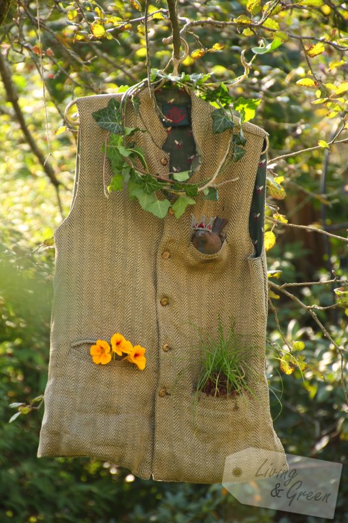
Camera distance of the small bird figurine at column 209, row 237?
5.1 feet
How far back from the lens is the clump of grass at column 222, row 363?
5.0 feet
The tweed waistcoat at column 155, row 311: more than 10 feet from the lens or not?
no
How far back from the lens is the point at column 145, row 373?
5.0 feet
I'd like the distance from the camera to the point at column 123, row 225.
5.1 feet
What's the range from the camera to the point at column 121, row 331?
5.0 feet
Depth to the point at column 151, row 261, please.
5.2 feet
